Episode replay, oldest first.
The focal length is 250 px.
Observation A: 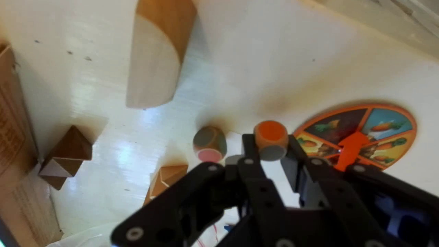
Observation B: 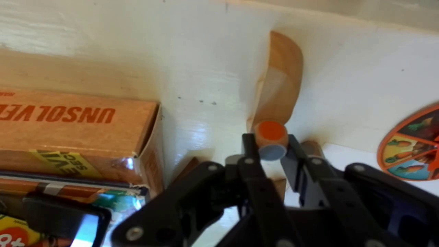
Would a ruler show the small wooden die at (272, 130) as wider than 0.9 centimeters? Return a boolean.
true

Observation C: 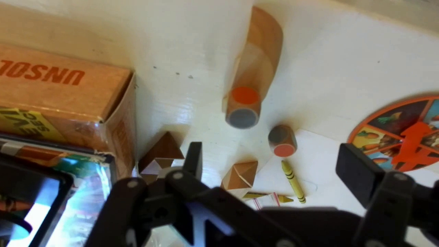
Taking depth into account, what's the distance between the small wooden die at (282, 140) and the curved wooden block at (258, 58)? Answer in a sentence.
The straight-line distance between the small wooden die at (282, 140) and the curved wooden block at (258, 58) is 8.2 centimeters.

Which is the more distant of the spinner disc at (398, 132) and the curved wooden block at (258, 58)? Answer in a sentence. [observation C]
Of the spinner disc at (398, 132) and the curved wooden block at (258, 58), the one sitting further away is the spinner disc.

